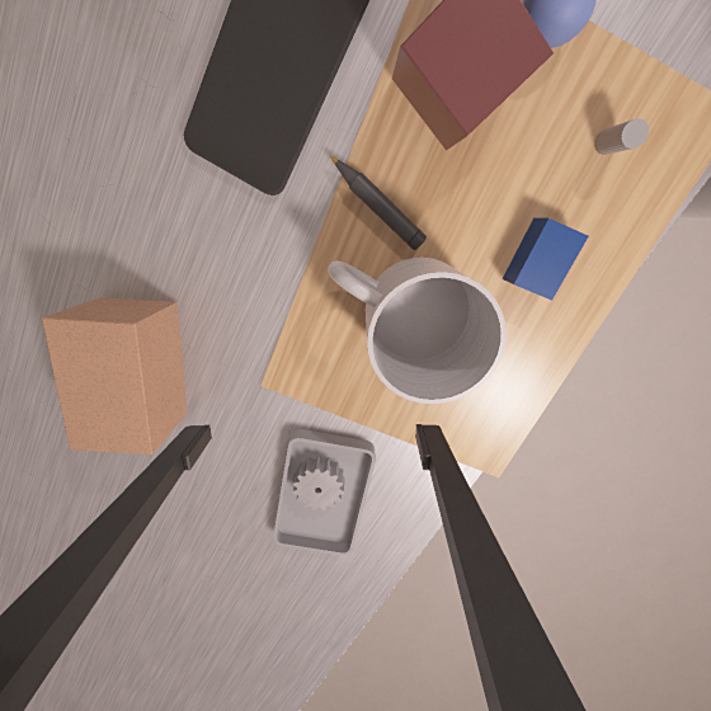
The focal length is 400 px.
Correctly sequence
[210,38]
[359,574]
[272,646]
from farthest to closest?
[272,646], [359,574], [210,38]

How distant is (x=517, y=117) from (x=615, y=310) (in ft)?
3.193

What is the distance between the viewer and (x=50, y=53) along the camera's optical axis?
10.29 inches

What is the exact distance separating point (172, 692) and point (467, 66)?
68.1 centimetres

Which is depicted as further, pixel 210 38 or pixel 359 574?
pixel 359 574

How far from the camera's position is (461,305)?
1.020 ft

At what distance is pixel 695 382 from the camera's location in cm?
112.3

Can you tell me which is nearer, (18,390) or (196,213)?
(196,213)

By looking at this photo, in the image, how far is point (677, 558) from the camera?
1.342 meters

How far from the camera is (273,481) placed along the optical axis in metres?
0.376

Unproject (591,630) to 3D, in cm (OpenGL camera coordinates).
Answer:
(86.3, -100.7, -146.1)

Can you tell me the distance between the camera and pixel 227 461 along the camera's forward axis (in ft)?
1.208

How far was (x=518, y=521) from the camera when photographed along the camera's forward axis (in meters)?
1.293

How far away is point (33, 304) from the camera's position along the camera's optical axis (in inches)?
12.54

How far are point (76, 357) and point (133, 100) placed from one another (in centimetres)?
17.7

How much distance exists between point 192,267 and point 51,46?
0.522 ft

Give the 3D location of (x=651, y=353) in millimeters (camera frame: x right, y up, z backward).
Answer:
(813, 5, -1094)
